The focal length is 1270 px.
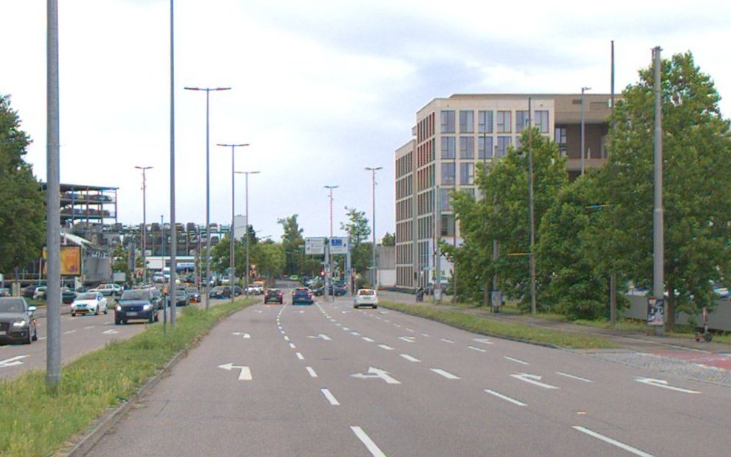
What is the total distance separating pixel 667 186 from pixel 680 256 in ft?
8.11

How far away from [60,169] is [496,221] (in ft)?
194

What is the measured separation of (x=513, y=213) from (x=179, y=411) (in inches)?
2256

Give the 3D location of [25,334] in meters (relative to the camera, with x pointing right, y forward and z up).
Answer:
(-10.21, 37.36, -3.03)

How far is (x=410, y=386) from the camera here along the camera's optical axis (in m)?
22.3

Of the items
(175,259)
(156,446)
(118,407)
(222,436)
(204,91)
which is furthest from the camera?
(204,91)

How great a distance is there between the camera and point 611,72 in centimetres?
5397

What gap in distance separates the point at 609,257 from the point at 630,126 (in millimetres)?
4917

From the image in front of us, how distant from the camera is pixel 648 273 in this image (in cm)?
4837

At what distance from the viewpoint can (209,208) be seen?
70589 mm

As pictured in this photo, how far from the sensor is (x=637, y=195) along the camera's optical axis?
48253mm

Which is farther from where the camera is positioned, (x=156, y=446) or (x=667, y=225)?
(x=667, y=225)

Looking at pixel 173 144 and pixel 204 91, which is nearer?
pixel 173 144

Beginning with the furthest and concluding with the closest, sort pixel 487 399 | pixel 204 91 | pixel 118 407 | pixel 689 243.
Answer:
pixel 204 91 > pixel 689 243 > pixel 487 399 > pixel 118 407

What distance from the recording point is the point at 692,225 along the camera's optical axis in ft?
160

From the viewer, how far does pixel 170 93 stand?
43189 mm

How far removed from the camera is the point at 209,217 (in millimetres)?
70621

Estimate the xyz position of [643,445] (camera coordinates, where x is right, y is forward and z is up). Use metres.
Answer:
(3.03, 14.00, -2.26)

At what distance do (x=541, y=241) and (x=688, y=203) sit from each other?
15.3 metres

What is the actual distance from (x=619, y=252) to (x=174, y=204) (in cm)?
1748

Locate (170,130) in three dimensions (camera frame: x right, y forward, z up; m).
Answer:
(-6.66, 43.26, 3.18)

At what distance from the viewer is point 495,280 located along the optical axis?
78880 mm

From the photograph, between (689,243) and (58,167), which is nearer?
(58,167)
